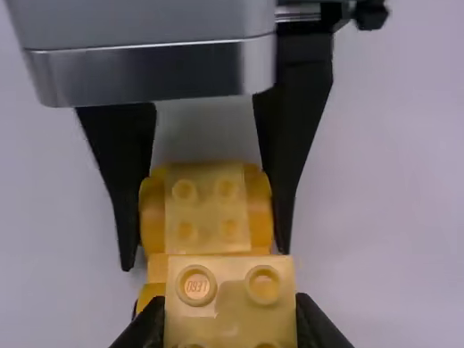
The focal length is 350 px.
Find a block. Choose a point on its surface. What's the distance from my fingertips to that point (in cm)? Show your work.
Where the fingertips would meet: pixel (232, 315), depth ≈ 9.5 cm
Block: pixel (229, 339), depth ≈ 8.0 cm
Forward = object depth - fingertip depth = 8.0 - 9.5 = -1.5 cm
Right of the fingertips ≈ -0.1 cm
Down from the fingertips ≈ 0.0 cm
Total distance = √(forward² + right² + down²) = √((-1.5)² + (-0.1)² + 0.0²) = 1.5 cm
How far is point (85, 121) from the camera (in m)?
0.116
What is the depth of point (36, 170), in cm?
18.0
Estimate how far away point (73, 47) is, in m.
0.075
